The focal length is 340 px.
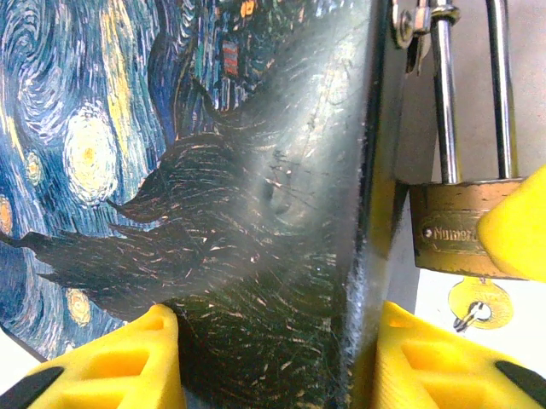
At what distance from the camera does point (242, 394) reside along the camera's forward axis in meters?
0.08

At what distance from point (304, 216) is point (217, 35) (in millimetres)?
41

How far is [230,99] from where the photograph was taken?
70 millimetres

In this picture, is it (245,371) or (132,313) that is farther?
(132,313)

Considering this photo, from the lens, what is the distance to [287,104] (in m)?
0.06

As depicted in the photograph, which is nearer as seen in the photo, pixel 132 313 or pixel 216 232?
pixel 216 232

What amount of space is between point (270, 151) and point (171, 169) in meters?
0.03

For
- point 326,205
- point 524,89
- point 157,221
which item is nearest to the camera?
point 326,205

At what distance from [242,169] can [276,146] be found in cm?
1.0

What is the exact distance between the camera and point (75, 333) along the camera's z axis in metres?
0.12

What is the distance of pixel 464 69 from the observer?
0.12 meters

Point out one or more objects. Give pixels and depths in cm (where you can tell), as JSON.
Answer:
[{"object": "brass padlock", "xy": [454, 236]}, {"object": "small brass key", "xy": [479, 303], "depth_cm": 12.2}]

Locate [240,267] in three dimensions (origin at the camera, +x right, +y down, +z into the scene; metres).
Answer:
(-0.007, 0.014, 0.075)

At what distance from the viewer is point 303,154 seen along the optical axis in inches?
2.45

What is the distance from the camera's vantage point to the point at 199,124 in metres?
0.07

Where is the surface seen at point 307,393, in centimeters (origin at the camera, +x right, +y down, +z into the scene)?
(0.7, 3.9, 6.8)

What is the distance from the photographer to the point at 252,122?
0.07m

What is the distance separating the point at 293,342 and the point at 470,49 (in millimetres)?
115
